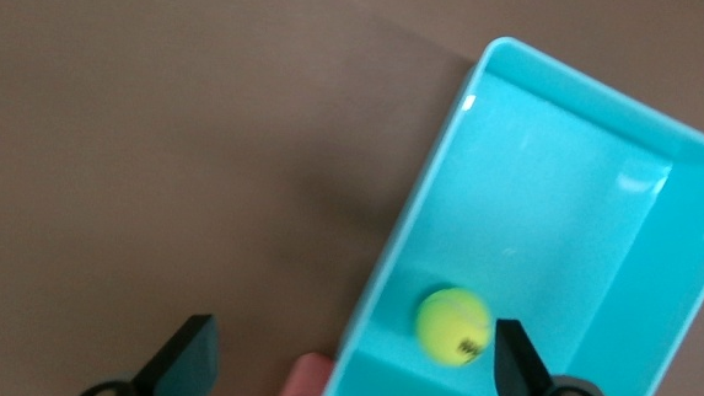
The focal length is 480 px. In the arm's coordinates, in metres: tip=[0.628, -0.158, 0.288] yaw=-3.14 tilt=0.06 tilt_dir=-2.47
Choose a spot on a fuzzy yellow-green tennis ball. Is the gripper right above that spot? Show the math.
Fuzzy yellow-green tennis ball: at (452, 320)
Spot straight below the gripper: (362, 196)
Gap right in the image ≈ 0.076 m
Gap up in the image ≈ -0.101 m
Image right, in the arm's axes = (cos(yaw), sin(yaw)) = (cos(-3.14), sin(-3.14)) = (-1.000, -0.002)
Image up, in the arm's axes = (-sin(yaw), cos(yaw)) = (0.002, -1.000)
Move = gap right × image right + gap up × image up = 0.076 × (-1.000, -0.002) + (-0.101) × (0.002, -1.000) = (-0.076, 0.101) m
Goal = tip + move = (0.628, -0.158) + (-0.076, 0.101) = (0.552, -0.057) m
Distance to move = √((-0.076)² + 0.101²) = 0.126 m
Lined up (within 0.02 m)? 0.126 ≥ 0.02, so no
